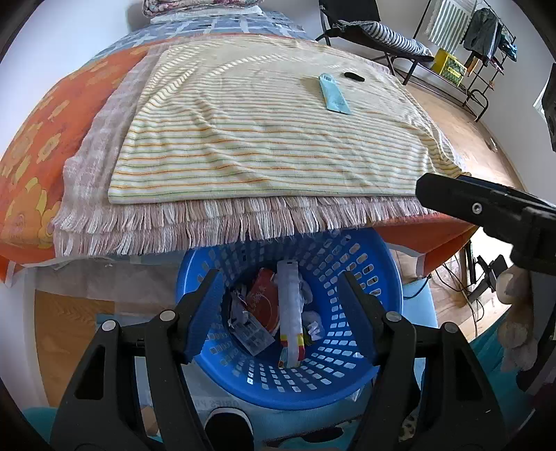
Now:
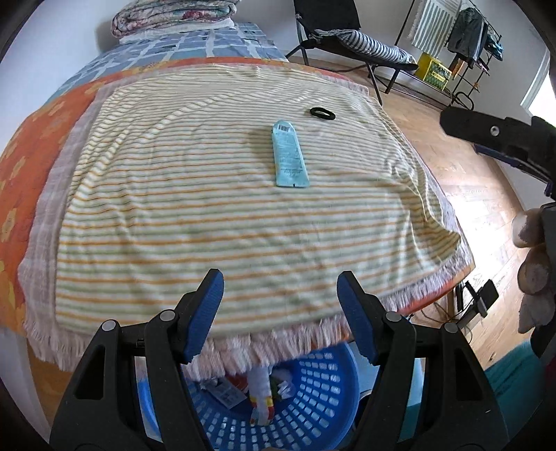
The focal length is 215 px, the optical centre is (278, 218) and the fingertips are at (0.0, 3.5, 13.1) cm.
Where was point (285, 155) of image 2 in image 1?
[331, 93]
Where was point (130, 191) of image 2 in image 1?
[206, 100]
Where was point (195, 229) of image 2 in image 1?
[268, 124]
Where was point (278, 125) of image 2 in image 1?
[323, 75]
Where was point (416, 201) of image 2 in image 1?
[432, 143]
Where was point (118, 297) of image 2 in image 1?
[192, 166]
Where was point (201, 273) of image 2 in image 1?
[275, 150]
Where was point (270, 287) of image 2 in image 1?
[331, 165]
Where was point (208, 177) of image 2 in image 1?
[274, 98]
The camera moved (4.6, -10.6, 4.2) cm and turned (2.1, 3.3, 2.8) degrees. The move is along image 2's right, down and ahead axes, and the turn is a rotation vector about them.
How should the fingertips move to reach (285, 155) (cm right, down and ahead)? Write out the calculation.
Same point in image 1: (331, 93)
Lens distortion: too large to triangulate
Depth by eye ≈ 24.3 cm
Right of the camera ≈ 0.8 cm
Down from the camera ≈ -7.4 cm
Offset = (right, down, depth) - fingertips = (0.8, -7.4, 24.3) - (0.0, 3.5, 13.1) = (0.8, -10.9, 11.2) cm
Between the fingers? no
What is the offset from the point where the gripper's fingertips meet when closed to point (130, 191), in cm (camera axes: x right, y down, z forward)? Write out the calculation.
Same point in image 1: (206, 100)
Lens distortion: too large to triangulate
Depth by eye ≈ 18.7 cm
Right of the camera ≈ -15.7 cm
Down from the camera ≈ -2.9 cm
Offset = (right, down, depth) - fingertips = (-15.7, -2.9, 18.7) - (0.0, 3.5, 13.1) = (-15.7, -6.4, 5.6) cm
Between the fingers? no
